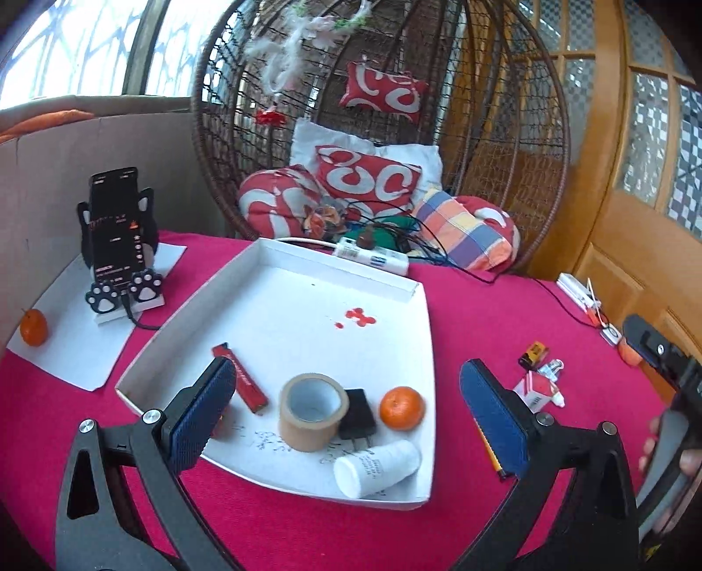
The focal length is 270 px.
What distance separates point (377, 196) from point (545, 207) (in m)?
0.54

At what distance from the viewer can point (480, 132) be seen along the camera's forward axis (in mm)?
858

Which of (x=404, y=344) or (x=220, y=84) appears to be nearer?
(x=404, y=344)

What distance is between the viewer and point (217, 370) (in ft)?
0.30

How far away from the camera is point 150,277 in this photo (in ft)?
0.82

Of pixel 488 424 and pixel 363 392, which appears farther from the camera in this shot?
pixel 363 392

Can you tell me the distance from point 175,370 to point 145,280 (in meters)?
0.11

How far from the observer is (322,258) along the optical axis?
0.39m

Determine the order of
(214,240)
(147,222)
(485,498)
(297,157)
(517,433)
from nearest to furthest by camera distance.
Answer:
(517,433)
(485,498)
(147,222)
(214,240)
(297,157)

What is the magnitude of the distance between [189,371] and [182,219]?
2.109ft

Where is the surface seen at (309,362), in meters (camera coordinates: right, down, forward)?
(-0.039, 0.077, 0.272)

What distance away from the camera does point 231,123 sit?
537 millimetres

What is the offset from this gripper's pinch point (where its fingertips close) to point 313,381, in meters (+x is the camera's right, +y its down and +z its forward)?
(-0.026, 0.037, 0.068)

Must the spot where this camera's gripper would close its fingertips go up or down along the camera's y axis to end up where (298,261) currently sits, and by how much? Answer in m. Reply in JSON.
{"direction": "up", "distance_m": 0.074}

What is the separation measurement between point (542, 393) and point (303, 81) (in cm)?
105.1

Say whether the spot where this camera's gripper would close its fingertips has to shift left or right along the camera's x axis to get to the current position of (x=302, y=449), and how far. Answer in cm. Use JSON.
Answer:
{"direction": "left", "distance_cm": 3.5}

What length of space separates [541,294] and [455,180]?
1.866ft

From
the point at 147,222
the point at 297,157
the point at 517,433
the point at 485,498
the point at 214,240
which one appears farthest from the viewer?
the point at 297,157

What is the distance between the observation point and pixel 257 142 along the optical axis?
69.5 cm

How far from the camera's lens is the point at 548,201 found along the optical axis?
588 millimetres

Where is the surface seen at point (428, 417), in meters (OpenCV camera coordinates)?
(0.069, 0.112, 0.207)

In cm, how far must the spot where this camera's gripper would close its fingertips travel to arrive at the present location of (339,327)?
19.7

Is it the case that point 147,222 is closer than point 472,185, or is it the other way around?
point 147,222

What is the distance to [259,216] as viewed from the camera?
470 millimetres

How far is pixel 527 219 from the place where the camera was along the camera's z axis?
656 mm

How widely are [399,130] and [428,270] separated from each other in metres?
0.76

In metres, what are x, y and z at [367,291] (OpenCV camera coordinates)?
(0.029, 0.005, 0.399)
